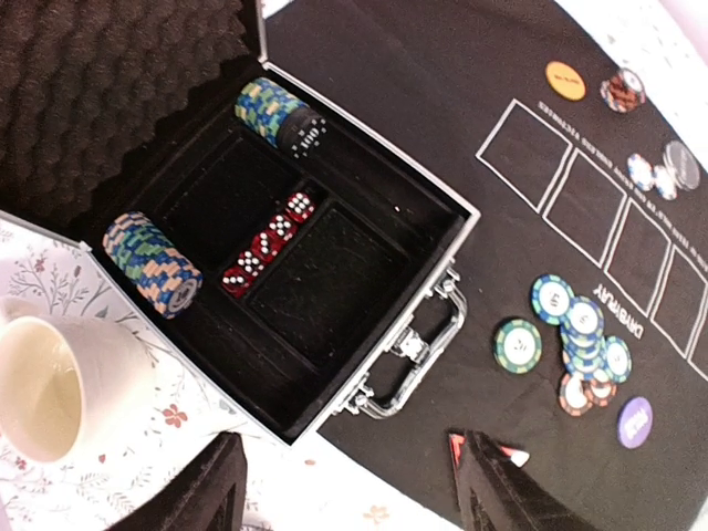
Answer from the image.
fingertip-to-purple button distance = 0.314 m
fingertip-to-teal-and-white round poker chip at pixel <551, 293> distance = 0.241 m
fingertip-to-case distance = 0.148 m
